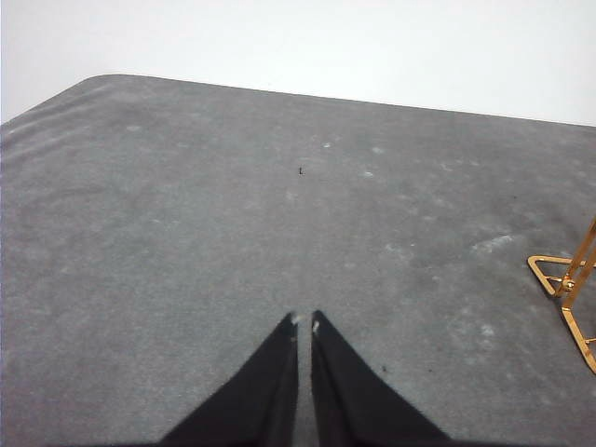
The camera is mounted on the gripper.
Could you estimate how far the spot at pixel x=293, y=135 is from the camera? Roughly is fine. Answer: 55 cm.
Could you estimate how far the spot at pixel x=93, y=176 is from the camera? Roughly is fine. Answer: 42 cm.
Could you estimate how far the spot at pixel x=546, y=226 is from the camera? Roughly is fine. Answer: 42 cm.
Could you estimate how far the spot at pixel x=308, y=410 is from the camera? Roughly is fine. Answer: 23 cm.
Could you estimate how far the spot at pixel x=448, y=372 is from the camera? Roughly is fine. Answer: 26 cm.
